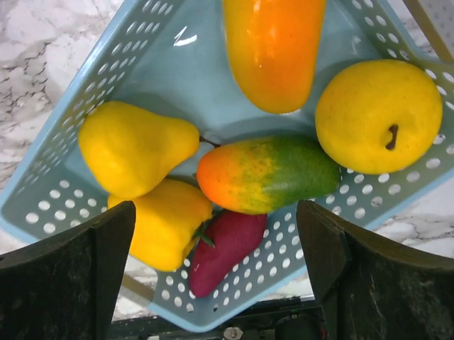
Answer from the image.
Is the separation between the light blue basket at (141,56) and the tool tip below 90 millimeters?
No
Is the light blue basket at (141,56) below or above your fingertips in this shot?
Above
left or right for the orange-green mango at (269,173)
Right
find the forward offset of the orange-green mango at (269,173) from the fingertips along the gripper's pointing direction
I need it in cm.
5.2 centimeters
